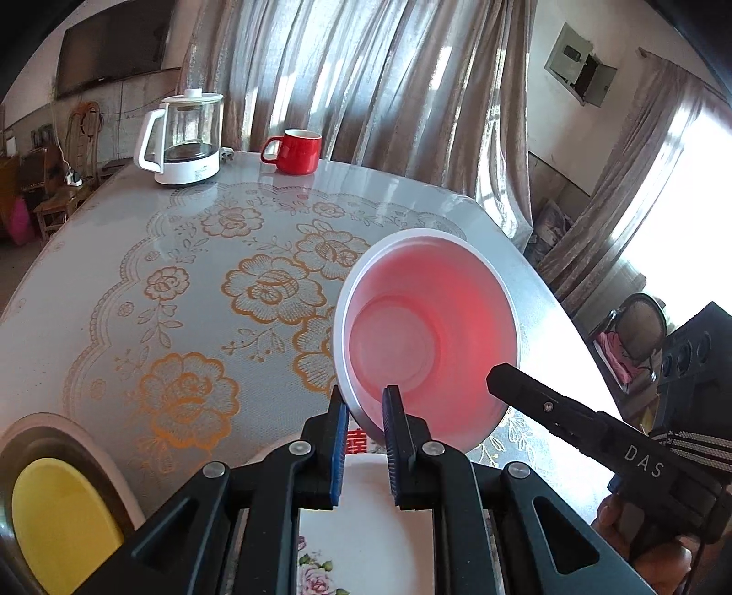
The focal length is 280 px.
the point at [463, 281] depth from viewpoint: 6.4 in
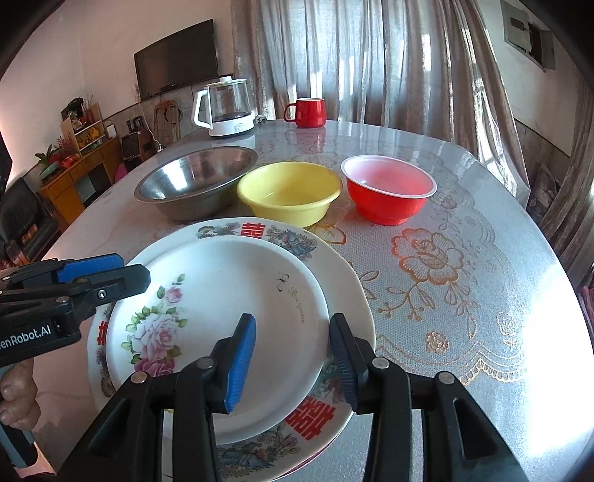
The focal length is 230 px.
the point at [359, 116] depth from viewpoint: 55.9 in
